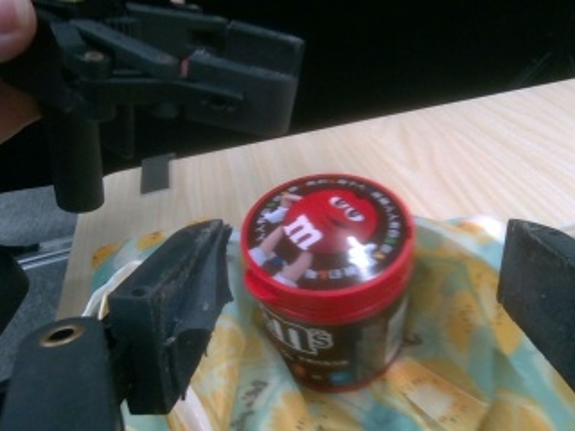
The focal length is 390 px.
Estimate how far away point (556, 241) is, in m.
0.079
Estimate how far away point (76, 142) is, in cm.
19.9
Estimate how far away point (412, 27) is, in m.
1.022
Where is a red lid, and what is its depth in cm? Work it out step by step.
Pixel: (327, 232)
Endpoints: (243, 248), (412, 248)
Apparent span = 412 - 243 = 169 px
Real span ~ 5.9 cm
Distance from the camera = focal length * real span / apparent span = 390 * 5.9 / 169 = 13.6 cm
